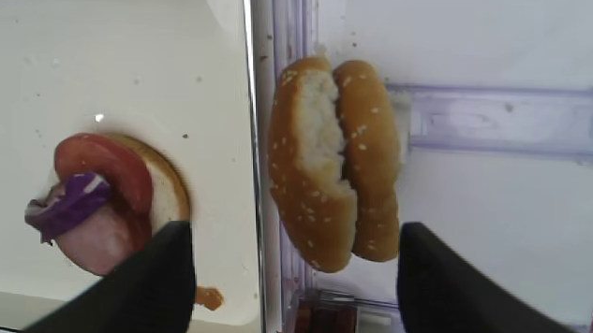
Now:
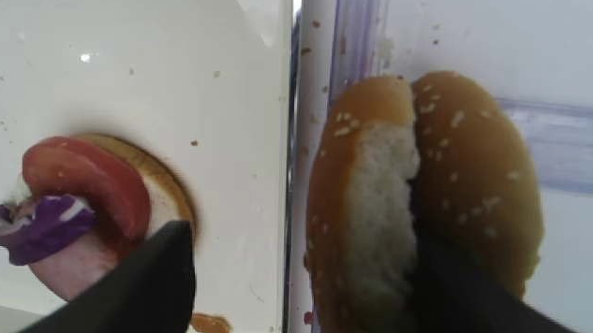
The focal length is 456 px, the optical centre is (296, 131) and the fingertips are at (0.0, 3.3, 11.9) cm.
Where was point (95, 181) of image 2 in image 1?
[109, 165]
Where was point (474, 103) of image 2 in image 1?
[358, 71]
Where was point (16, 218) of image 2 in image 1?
[48, 201]
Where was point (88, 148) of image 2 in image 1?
[104, 140]
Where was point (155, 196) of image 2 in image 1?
[156, 178]
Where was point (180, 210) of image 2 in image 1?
[176, 190]
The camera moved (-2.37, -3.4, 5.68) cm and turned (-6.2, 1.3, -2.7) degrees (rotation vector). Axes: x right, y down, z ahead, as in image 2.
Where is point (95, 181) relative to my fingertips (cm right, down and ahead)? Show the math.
Same point in image 1: (109, 165)
Lens distortion: small
With the camera's turn undone = (109, 165) rotated by (6.2, -1.3, 2.7) degrees = (97, 107)
Parallax in y = 107 - 181 = -74 px
Pixels from centre = 107 - 131 = -24 px
Depth = (focal length × move down - pixels from centre × move ahead) / parallax = (456 × (-3.4) - (-24) × 5.68) / (-74) = (-1550.4 - (-136.32)) / (-74) = -1414.08 / (-74) = 19.1 cm
Right of the camera = (x - centre x) × depth / focal length = (95 - 296) × 19.1 / 456 = -8.4 cm
Down from the camera = (y - centre y) × depth / focal length = (181 - 131) × 19.1 / 456 = 2.1 cm
Offset = (right, down, depth) - fingertips = (-8.4, 2.1, 19.1) - (0.0, 3.3, 11.9) = (-8.4, -1.2, 7.2) cm
Between the fingers? no
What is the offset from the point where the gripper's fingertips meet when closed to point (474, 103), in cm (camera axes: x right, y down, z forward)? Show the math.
Same point in image 1: (358, 71)
Lens distortion: small
With the camera's turn undone = (358, 71) rotated by (6.2, -1.3, 2.7) degrees = (353, 23)
Parallax in x = 353 - 474 = -121 px
Pixels from centre = 353 - 296 = 57 px
Depth = (focal length × move right - pixels from centre × move ahead) / parallax = (456 × (-2.37) - 57 × 5.68) / (-121) = (-1080.72 - 323.76) / (-121) = -1404.48 / (-121) = 11.6 cm
Right of the camera = (x - centre x) × depth / focal length = (474 - 296) × 11.6 / 456 = 4.5 cm
Down from the camera = (y - centre y) × depth / focal length = (103 - 131) × 11.6 / 456 = -0.7 cm
Offset = (right, down, depth) - fingertips = (4.5, -0.7, 11.6) - (0.0, 3.3, 11.9) = (4.5, -4.0, -0.3) cm
Between the fingers? no
